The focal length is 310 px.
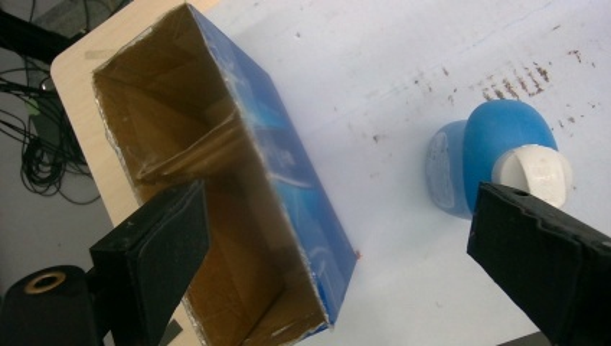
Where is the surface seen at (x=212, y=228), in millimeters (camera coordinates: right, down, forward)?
(-87, 51, 292)

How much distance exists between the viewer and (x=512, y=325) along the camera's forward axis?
328mm

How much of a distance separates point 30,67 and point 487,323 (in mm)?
1775

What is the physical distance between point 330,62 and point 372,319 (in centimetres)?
30.2

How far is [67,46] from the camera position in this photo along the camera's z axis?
1.09 metres

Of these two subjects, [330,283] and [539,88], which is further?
[539,88]

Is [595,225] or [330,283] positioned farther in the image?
[595,225]

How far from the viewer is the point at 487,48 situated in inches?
13.08

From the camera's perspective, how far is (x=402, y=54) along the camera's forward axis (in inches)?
13.81

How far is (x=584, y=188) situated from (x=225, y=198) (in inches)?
14.57

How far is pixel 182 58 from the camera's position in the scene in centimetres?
28.2

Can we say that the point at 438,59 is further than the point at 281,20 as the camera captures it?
No

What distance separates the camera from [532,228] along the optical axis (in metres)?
0.07

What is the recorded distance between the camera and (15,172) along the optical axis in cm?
131.4

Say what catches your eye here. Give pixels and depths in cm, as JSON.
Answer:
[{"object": "bottle", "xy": [497, 154], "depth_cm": 17.7}]

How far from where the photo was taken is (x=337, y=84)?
366mm

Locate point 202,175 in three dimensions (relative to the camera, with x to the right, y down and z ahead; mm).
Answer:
(-103, 2, 312)

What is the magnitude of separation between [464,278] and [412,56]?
0.25 meters
